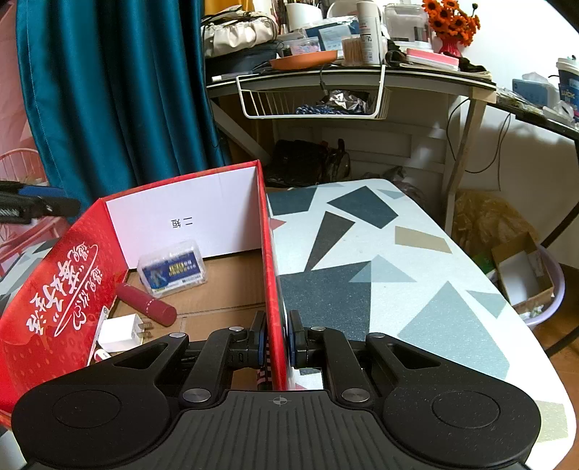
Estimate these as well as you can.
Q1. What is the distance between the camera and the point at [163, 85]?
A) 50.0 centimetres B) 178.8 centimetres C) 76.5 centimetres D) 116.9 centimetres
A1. A

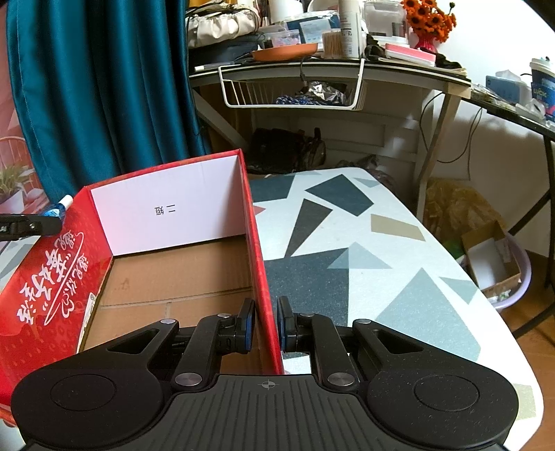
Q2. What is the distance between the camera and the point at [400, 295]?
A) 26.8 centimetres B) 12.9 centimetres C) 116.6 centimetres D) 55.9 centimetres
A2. A

